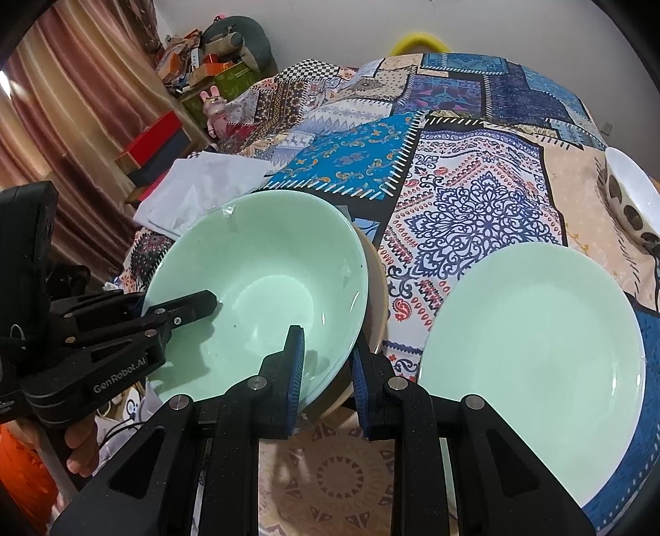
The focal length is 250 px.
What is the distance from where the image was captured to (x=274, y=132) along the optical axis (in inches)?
28.61

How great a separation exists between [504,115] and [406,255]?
1.516 ft

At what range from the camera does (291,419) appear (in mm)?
68

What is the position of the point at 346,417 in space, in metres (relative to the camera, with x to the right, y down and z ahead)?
(0.015, 0.090, 0.141)

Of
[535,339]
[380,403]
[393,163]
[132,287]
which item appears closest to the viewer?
[380,403]

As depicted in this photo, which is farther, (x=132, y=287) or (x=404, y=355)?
(x=132, y=287)

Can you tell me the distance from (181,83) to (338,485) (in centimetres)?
181.8

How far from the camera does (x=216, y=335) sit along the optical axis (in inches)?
6.44

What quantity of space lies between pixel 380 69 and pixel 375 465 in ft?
2.814

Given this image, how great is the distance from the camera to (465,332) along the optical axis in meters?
0.128

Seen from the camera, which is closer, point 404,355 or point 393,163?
point 404,355

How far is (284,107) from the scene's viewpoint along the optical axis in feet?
2.469

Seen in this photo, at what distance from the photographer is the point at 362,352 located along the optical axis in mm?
94

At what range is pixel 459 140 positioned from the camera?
0.245 metres

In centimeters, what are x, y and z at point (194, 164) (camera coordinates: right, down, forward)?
(-38.0, -32.5, 64.0)

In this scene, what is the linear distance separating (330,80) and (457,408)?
93.5cm

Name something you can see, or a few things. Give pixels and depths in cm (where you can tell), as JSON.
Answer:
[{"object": "beige bowl", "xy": [378, 297], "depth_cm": 12.6}, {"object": "mint green plate", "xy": [536, 355]}, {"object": "green bowl", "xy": [264, 297], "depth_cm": 17.3}]

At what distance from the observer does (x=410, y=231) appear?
0.205 meters
